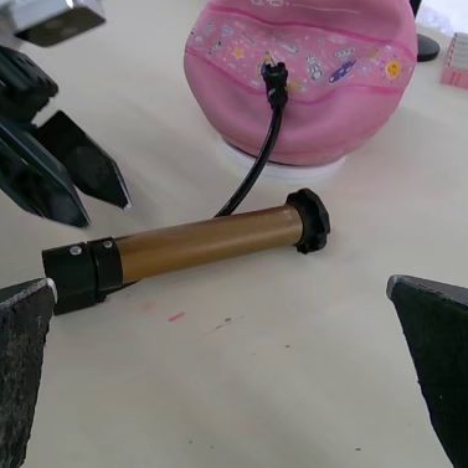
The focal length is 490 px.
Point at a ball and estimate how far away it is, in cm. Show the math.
Position in the image: (325, 80)
Opposite edges: (183, 72), (412, 72)
Size in pixels = 412 - 183 = 229 px
Actual size ~ 17.1 cm
Distance from the camera = focal length * actual size / size in pixels = 490 * 17.1 / 229 = 36.6 cm
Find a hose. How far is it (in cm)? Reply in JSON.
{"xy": [257, 166], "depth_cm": 34.1}
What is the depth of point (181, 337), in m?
0.270
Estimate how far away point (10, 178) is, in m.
0.235
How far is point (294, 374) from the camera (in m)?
0.256
